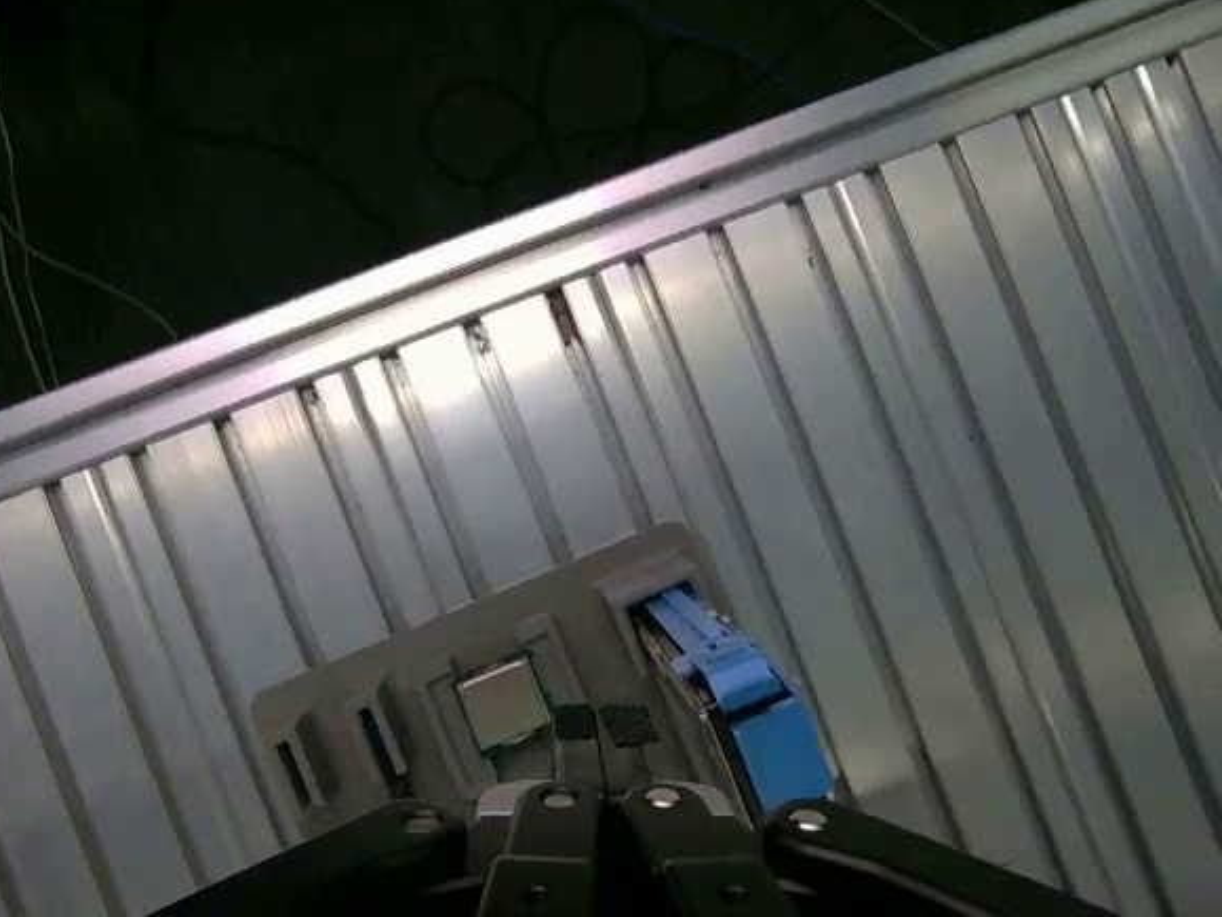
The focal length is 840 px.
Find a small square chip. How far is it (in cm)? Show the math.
Pixel: (500, 703)
Edge pixels: (468, 720), (542, 690)
Size in pixels = √((542 - 468)² + (720 - 690)²) = 80 px
Real size ≈ 3.4 cm
Depth = focal length · real size / size in pixels = 840 · 3.4 / 80 = 35.7 cm
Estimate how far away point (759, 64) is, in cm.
124.4
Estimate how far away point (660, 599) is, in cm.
33.6
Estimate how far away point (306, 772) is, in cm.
33.9
